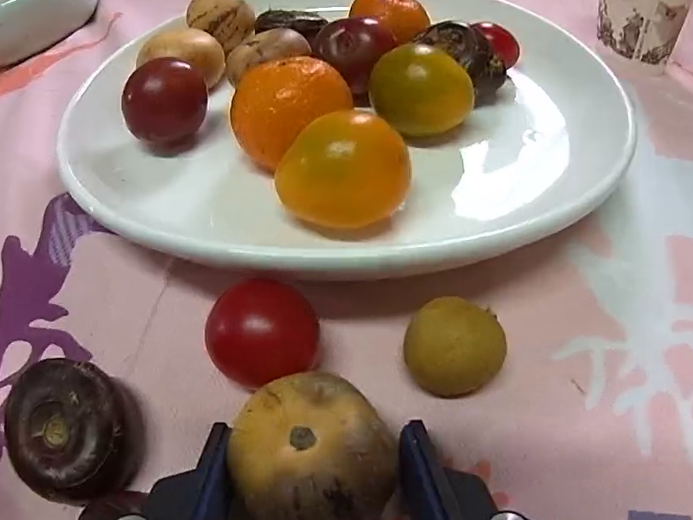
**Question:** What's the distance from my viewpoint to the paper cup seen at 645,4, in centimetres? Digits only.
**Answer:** 19.0

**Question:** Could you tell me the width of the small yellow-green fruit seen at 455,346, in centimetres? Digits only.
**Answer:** 2.7

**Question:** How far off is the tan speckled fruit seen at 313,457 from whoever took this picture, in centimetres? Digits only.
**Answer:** 9.8

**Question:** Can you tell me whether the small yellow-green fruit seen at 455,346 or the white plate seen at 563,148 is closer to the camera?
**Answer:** small yellow-green fruit

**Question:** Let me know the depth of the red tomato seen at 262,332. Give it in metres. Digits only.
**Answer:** 0.120

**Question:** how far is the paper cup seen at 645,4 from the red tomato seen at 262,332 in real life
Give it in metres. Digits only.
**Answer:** 0.286

